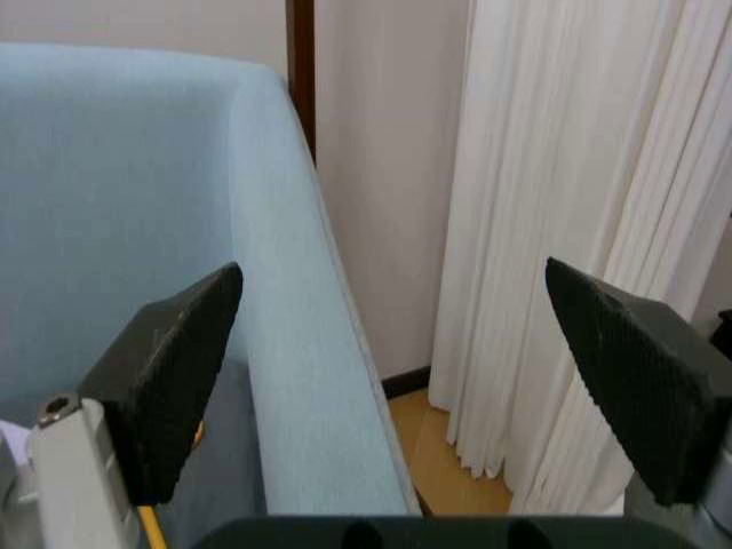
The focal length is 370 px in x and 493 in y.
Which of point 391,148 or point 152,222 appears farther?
point 391,148

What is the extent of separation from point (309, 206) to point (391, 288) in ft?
1.94

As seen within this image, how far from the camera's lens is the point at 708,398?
6.8 cm

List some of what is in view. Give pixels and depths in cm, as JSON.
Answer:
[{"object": "white curtain", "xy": [572, 229], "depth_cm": 64.9}]

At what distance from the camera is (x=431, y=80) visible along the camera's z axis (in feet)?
2.87

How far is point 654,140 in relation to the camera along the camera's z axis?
1.636ft

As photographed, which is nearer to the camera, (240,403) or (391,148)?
(240,403)

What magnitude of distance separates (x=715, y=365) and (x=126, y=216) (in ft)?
2.17

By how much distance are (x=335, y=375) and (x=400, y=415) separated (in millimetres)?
798

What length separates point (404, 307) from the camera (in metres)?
1.05

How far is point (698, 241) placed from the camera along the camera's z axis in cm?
50.5

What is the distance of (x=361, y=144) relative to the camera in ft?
2.82

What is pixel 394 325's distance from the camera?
1.05 meters

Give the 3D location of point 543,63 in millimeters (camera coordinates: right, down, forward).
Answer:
(321, -280, 645)

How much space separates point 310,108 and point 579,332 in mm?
604

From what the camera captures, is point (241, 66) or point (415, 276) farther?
point (415, 276)

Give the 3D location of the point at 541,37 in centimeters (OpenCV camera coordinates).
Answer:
(31.5, -31.3, 63.9)

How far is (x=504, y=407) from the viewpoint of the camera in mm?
864
